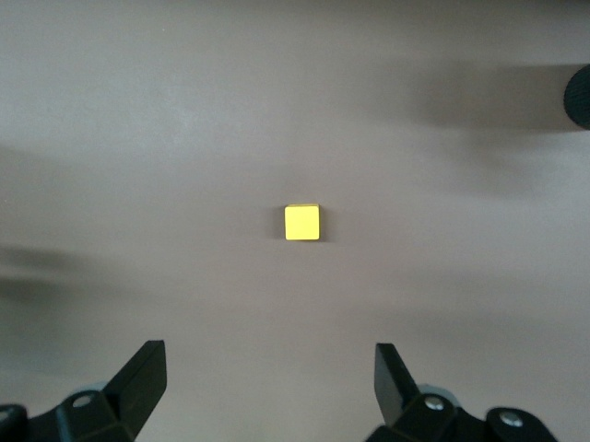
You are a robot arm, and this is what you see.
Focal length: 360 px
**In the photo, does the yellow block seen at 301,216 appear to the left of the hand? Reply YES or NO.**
NO

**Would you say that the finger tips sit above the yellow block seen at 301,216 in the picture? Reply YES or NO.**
NO.

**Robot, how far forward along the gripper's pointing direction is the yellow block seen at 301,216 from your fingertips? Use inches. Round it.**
Looks like 15 in.

